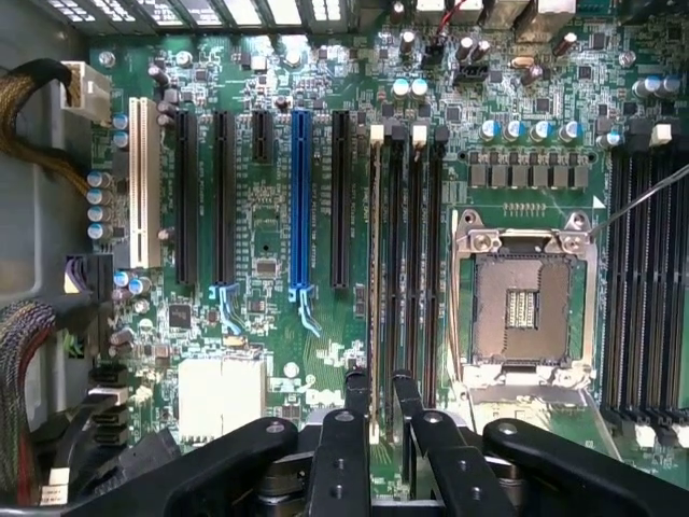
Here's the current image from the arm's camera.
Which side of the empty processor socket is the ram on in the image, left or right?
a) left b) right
a

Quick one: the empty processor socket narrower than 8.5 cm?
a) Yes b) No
a

